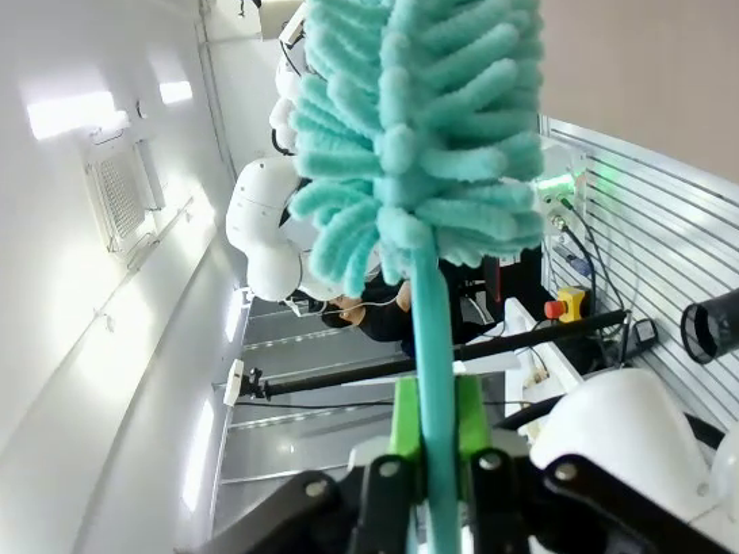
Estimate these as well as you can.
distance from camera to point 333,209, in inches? roughly 5.3 in
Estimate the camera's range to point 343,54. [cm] roughly 11.9 cm
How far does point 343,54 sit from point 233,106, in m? roughly 6.201 m
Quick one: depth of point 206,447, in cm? roughly 360.3 cm
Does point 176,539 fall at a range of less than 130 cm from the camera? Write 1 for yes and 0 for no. 0
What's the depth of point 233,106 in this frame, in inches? roughly 225.2 in
